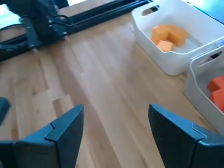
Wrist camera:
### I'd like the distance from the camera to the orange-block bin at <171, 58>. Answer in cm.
Roughly 32.9 centimeters.

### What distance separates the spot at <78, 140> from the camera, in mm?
Looks like 88 millimeters.

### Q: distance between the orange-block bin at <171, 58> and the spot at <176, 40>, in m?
0.113 meters or so.

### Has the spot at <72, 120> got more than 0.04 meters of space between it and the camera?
Yes.

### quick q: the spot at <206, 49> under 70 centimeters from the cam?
Yes.

